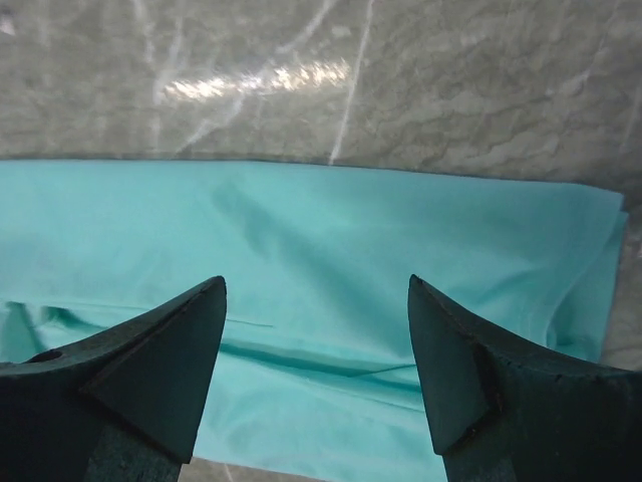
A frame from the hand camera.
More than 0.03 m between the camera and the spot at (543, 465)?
Yes.
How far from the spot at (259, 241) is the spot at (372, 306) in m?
0.073 m.
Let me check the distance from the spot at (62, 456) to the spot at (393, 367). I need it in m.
0.196 m.
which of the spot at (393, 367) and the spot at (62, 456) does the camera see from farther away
The spot at (393, 367).
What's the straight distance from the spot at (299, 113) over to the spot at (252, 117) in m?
0.027 m.
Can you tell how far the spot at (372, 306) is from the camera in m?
0.217 m.
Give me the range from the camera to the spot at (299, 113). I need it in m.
0.204 m.
